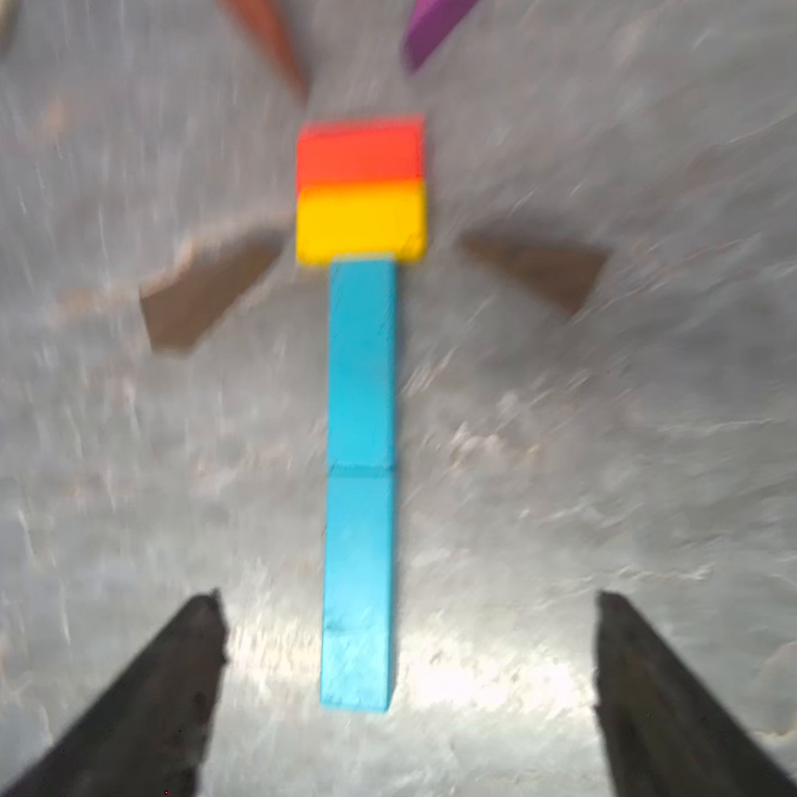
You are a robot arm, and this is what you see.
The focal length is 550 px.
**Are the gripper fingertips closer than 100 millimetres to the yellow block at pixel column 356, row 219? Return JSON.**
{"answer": false}

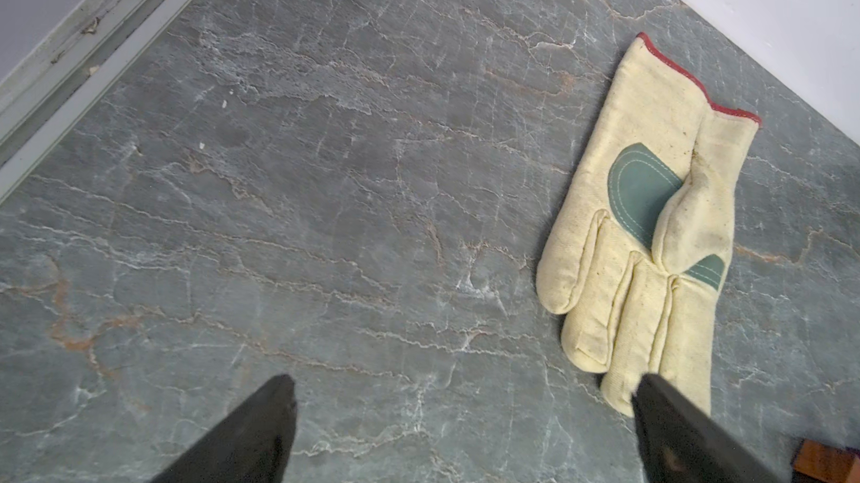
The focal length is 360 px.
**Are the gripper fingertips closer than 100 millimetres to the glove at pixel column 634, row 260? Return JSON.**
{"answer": false}

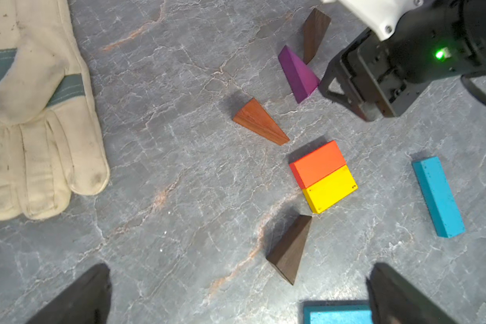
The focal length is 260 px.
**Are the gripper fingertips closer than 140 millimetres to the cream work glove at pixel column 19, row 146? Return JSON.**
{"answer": false}

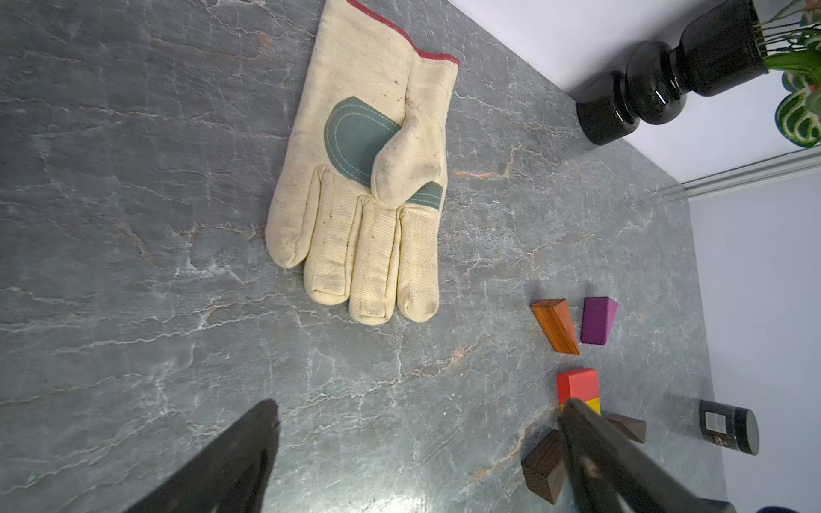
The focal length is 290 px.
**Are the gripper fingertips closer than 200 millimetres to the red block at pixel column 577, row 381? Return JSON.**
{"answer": false}

